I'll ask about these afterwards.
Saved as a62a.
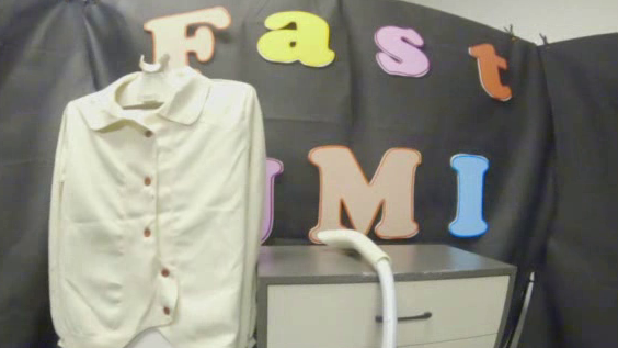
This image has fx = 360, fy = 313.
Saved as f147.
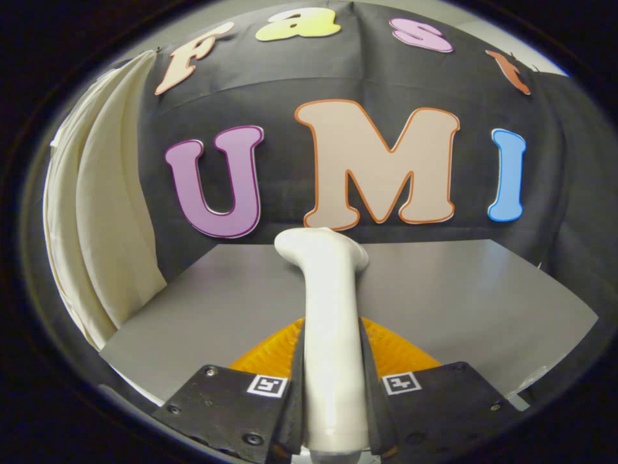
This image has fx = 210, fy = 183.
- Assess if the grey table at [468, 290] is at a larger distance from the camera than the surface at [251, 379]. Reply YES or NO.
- YES.
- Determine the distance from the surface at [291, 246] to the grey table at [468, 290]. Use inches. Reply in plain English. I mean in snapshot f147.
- Measured in 3D, the distance from the surface at [291, 246] to the grey table at [468, 290] is 8.2 inches.
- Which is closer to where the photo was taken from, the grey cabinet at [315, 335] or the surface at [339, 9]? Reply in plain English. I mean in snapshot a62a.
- In the comparison between the grey cabinet at [315, 335] and the surface at [339, 9], the closer to the camera is the grey cabinet at [315, 335].
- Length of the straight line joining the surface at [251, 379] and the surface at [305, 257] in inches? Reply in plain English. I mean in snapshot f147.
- Straight-line distance, the surface at [251, 379] to the surface at [305, 257]: 5.5 inches.
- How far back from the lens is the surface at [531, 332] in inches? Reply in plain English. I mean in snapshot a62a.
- In camera coordinates, the surface at [531, 332] has a depth of 48.6 inches.
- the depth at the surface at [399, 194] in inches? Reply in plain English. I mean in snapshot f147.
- The depth of the surface at [399, 194] is 17.0 inches.
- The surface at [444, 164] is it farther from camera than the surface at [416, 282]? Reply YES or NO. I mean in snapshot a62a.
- YES.
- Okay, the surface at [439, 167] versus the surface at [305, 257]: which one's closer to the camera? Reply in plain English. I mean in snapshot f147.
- Of the surface at [439, 167] and the surface at [305, 257], the lower depth value goes to the surface at [305, 257].
